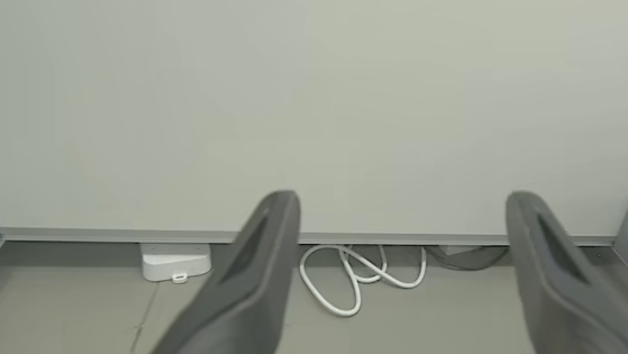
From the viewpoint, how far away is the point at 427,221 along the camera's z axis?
2.658 feet

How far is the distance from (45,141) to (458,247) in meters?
0.605

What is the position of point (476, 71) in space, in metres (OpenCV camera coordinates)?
(0.210, -0.138, 0.684)

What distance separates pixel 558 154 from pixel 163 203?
0.557m

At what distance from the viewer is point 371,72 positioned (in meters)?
0.684

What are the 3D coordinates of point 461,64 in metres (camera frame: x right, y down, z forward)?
(0.188, -0.145, 0.679)

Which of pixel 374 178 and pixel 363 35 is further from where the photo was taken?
pixel 374 178

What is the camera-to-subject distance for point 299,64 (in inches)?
26.74

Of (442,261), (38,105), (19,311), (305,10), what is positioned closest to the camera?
(305,10)

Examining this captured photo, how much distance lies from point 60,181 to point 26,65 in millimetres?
154

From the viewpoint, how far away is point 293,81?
2.263 ft

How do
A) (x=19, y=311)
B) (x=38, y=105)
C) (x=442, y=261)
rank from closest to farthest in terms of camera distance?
(x=38, y=105)
(x=19, y=311)
(x=442, y=261)

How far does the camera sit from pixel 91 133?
0.724 meters

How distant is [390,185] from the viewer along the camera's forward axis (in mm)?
773

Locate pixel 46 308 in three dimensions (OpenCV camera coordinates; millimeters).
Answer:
(-340, 170, 779)

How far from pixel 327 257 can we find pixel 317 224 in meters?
0.104

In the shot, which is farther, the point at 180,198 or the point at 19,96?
the point at 180,198

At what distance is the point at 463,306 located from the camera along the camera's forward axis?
2.622ft

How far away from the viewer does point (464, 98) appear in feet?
2.312

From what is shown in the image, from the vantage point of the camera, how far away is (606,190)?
0.787 meters

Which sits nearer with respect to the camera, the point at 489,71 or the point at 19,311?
the point at 489,71

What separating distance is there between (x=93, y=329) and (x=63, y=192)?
17.9cm

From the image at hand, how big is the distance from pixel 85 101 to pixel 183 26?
0.503 feet
